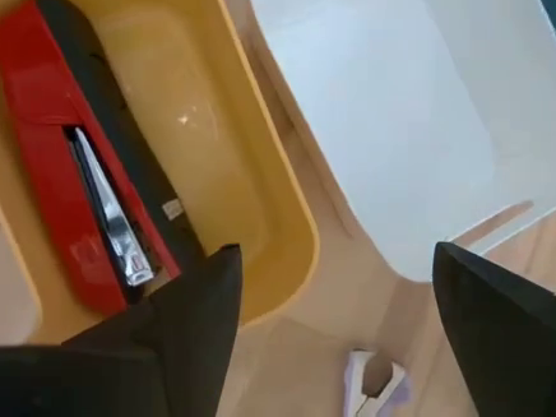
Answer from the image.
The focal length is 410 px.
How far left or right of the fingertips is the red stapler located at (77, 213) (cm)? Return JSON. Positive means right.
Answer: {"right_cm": -13}
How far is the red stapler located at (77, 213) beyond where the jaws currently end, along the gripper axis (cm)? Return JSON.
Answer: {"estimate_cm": 11}
